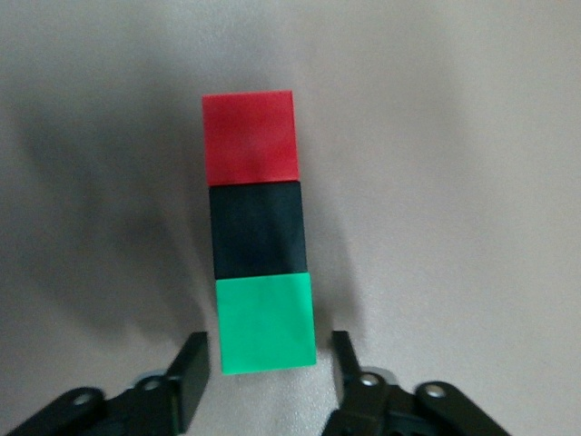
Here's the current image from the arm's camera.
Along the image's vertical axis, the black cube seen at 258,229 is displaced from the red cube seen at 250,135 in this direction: down.
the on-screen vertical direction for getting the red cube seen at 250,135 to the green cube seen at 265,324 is down
